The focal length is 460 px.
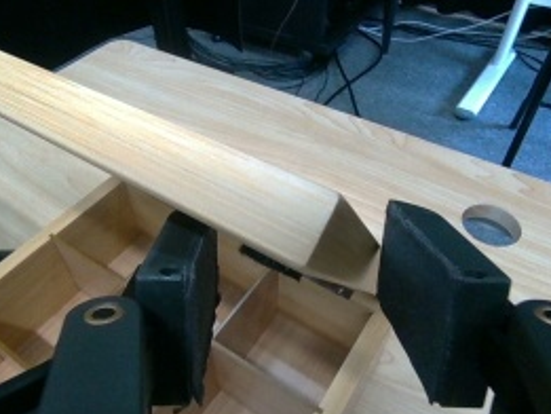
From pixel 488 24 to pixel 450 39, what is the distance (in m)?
0.192

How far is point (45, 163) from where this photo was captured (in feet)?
1.535

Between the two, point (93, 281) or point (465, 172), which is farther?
point (465, 172)

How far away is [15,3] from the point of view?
126.4cm

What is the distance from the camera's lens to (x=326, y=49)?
1668 mm

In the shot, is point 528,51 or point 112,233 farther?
point 528,51

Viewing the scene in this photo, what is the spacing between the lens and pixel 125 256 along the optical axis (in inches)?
14.68

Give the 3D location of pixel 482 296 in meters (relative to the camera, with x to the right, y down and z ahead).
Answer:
(0.032, 0.014, 0.073)

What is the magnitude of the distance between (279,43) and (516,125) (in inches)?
33.15

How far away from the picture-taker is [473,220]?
0.434 meters

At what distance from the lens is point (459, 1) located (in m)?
1.994

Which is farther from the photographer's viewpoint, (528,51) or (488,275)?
(528,51)

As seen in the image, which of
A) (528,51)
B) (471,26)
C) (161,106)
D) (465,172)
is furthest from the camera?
(471,26)

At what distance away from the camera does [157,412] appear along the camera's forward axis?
9.13 inches

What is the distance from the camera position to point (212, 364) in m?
0.270

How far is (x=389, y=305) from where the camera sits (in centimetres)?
10.0

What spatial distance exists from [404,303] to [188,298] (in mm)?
44

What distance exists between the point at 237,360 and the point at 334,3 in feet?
6.010

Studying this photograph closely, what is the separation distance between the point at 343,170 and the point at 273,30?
4.282 feet

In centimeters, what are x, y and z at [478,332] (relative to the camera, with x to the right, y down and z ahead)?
(3.3, 2.0, 7.5)

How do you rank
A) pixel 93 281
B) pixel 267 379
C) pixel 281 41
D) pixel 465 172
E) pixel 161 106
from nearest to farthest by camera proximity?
pixel 267 379 → pixel 93 281 → pixel 465 172 → pixel 161 106 → pixel 281 41

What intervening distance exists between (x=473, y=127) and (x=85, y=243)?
4.719 feet

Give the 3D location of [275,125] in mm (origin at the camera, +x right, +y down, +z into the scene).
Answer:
(-1, -90, 514)
